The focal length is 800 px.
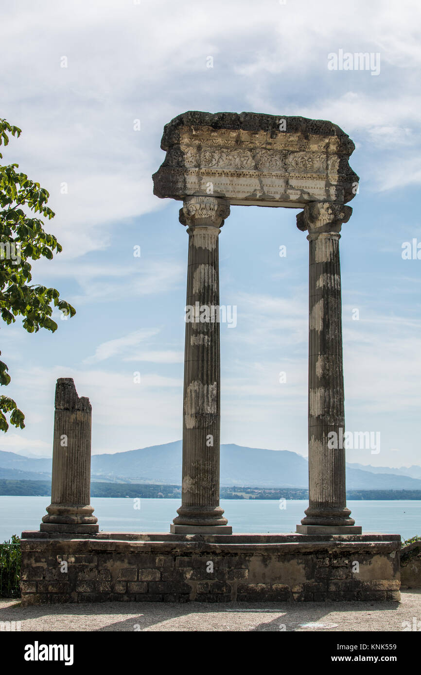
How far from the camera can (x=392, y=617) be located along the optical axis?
51.8 ft

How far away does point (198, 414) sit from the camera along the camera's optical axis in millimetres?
18359

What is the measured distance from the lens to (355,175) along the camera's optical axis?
789 inches

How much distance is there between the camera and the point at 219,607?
16.8m

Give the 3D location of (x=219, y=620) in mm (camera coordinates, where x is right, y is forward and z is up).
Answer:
(180, 15086, -5373)

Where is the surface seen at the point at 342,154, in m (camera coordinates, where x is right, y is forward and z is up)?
(3.32, 19.94, 4.59)

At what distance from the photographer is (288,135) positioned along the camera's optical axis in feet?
63.5

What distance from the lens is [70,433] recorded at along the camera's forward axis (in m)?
18.6

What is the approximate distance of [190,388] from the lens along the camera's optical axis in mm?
18562

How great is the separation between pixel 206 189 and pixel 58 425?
6.67 m

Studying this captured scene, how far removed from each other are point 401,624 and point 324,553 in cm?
315

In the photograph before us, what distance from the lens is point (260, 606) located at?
672 inches

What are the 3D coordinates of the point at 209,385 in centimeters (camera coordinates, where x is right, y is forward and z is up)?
(-3, 1852, -112)

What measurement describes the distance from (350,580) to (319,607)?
1242 mm

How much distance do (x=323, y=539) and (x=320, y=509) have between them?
83cm

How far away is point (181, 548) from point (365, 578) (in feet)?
14.1

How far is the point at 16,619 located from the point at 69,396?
17.6 feet

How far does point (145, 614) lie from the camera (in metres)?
15.8
